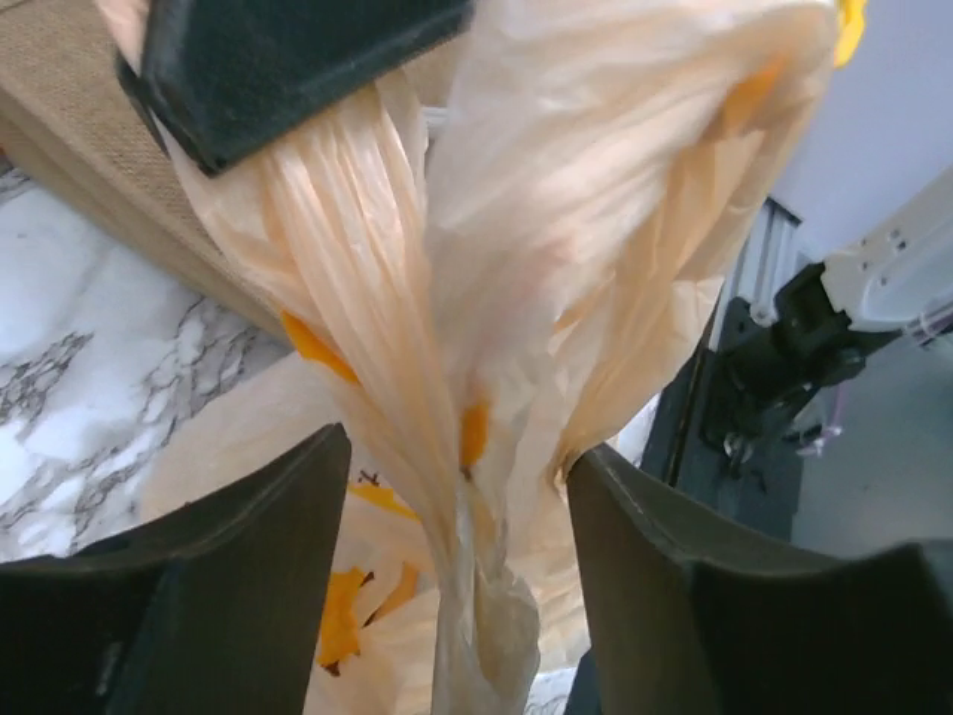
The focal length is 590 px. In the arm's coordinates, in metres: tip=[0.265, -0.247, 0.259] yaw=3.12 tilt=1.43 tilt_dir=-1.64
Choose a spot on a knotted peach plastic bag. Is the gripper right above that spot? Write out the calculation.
Knotted peach plastic bag: at (492, 312)
Going straight down, the gripper lands at: (455, 438)
Offset right in the image: about -0.014 m, after correcting for the viewing angle (in raw pixels, the point is right of the landing spot)
Offset up in the image: about -0.003 m
Image right, in the arm's axes = (cos(yaw), sin(yaw)) = (cos(3.12), sin(3.12)) = (-1.000, 0.022)
Image up, in the arm's axes = (-sin(yaw), cos(yaw)) = (-0.022, -1.000)
Move = offset right * image right + offset up * image up = -0.014 * (-1.000, 0.022) + (-0.003) * (-0.022, -1.000) = (0.014, 0.003) m
New position = tip + move = (0.265, -0.247) + (0.014, 0.003) = (0.279, -0.244) m
Distance to move = sqrt(0.014^2 + 0.003^2) = 0.014 m
Lined up (within 0.02 m)? 0.014 < 0.02, so yes
